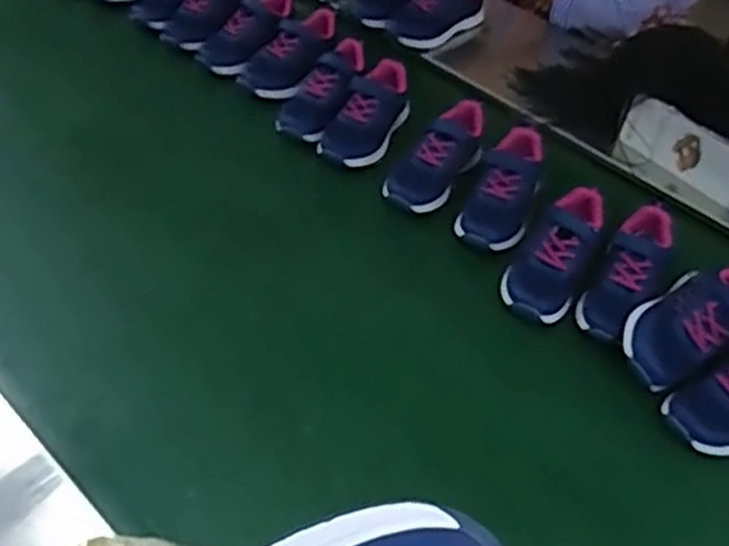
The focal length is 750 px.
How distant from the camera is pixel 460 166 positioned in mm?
977

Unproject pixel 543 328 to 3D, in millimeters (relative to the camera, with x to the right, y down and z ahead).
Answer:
(201, 62, 851)

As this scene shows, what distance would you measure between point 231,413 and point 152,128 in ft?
1.640

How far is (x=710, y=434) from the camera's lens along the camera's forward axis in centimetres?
75.2

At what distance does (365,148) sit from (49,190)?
0.434m

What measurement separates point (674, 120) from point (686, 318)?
314mm

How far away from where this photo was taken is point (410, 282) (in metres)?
0.902

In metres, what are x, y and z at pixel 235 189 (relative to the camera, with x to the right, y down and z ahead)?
(-0.179, -0.116, 1.045)

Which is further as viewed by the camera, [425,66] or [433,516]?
[425,66]

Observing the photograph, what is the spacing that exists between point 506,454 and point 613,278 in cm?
23.9

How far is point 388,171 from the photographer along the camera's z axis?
0.985m

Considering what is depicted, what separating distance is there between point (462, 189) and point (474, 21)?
38.7cm

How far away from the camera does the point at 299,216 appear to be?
996 millimetres

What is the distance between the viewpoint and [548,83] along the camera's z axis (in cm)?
111.1

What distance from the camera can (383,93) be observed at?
104.2 centimetres

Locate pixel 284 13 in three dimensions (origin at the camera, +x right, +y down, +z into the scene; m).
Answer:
(-0.125, -0.403, 1.167)

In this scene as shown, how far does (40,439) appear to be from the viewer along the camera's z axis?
72.1 centimetres

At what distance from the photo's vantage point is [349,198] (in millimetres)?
999

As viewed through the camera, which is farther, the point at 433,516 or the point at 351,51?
the point at 351,51

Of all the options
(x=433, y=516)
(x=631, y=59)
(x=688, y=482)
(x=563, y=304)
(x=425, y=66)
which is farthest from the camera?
(x=425, y=66)

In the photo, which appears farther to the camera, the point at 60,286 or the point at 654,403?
the point at 60,286

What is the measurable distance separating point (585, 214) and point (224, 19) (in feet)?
2.026

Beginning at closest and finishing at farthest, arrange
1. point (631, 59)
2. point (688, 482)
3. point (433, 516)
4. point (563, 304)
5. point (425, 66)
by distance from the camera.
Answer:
point (433, 516), point (688, 482), point (563, 304), point (631, 59), point (425, 66)
